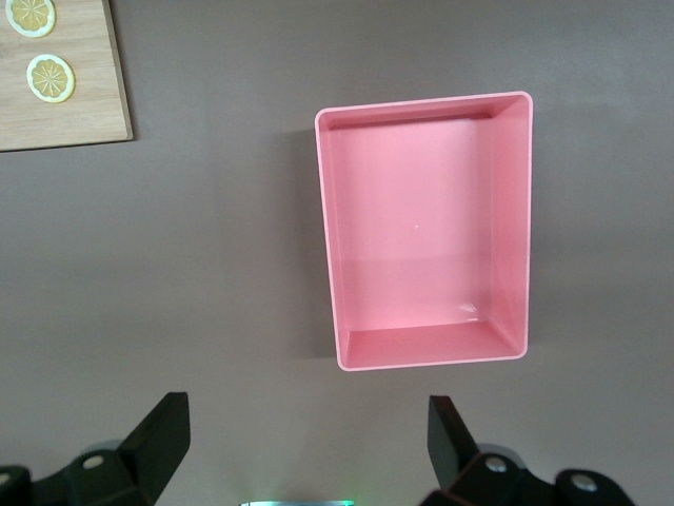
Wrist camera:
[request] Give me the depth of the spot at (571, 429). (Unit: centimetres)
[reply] Around 65.0 centimetres
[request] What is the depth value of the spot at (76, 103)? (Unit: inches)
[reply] Around 21.2 inches
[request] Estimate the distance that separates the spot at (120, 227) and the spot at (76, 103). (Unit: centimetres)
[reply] Around 17.2 centimetres
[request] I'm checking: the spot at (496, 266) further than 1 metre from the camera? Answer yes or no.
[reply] No
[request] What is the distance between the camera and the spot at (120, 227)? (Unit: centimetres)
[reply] Around 58.7 centimetres
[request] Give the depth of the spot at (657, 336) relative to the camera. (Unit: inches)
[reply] Around 24.0 inches
